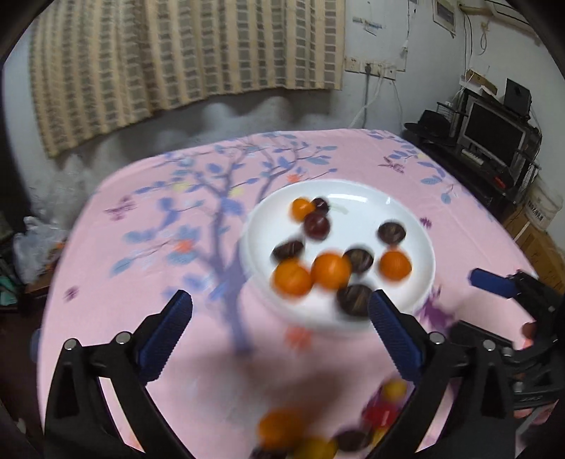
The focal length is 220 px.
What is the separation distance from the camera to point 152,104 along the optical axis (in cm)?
60.2

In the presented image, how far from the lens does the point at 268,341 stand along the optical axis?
20.1 centimetres

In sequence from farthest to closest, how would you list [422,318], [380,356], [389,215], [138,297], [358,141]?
[358,141], [389,215], [138,297], [422,318], [380,356]

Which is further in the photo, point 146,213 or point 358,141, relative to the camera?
point 358,141

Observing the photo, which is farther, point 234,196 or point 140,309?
point 234,196

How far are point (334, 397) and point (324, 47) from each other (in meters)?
1.022

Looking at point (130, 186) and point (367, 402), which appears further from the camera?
point (130, 186)

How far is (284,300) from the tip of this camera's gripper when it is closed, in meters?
0.089

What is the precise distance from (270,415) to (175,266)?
0.217 metres

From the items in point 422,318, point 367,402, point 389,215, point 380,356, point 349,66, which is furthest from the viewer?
point 349,66

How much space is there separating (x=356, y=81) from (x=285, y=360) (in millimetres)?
1165

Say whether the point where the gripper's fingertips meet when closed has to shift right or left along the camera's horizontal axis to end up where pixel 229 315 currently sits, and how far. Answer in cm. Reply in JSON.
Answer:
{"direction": "left", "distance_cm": 5.5}

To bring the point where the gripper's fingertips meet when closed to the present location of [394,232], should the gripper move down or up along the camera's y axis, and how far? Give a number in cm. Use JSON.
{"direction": "up", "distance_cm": 3.5}

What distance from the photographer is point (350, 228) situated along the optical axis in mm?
310

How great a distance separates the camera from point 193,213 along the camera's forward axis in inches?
13.23

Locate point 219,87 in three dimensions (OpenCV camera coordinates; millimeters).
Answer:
(-243, -582, 708)

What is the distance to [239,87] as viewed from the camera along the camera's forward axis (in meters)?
0.692

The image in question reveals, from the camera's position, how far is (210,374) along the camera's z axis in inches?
6.93

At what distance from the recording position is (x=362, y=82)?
2.806 ft

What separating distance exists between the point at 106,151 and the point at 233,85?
656 mm

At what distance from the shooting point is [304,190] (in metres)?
0.345

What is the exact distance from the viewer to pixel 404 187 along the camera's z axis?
0.392 meters

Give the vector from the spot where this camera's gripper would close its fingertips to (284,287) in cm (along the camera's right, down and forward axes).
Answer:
(0.5, 2.1, 8.4)

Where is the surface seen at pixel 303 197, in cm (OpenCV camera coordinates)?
(3.8, -5.6, 34.3)

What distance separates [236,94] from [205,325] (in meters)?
0.897

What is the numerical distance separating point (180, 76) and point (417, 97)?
1.275m

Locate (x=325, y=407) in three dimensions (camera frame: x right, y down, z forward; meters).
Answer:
(0.042, 0.164, 0.151)
